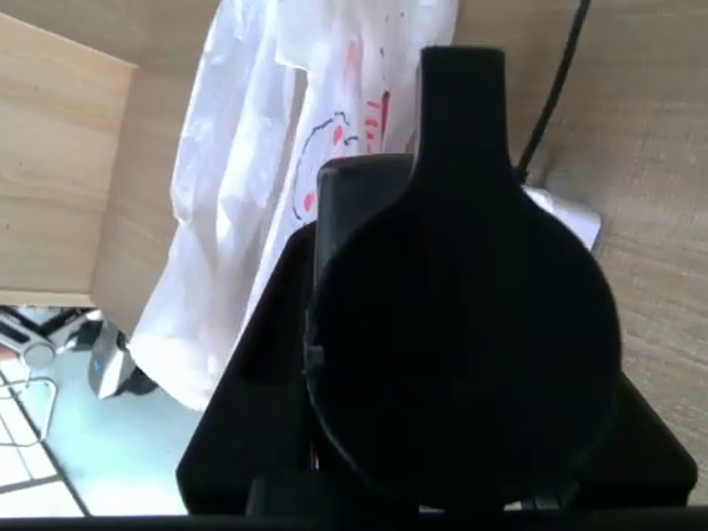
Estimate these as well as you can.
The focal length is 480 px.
Is the distance from the camera to the bag @ (260,192) greater than the distance to pixel (351,55)?
Yes.

distance camera pixel (87,397)
Write numbers in words.
Two hundred fifty-two centimetres.

What's the camera depth reading for pixel (73,278)? Write numbers in words.
Sixty-seven centimetres.

closer one? pixel (608,217) / pixel (242,195)
Pixel (608,217).

Calculate the distance from the bag @ (260,192) to pixel (608,217). Write numbers in words.
Twenty-five centimetres.

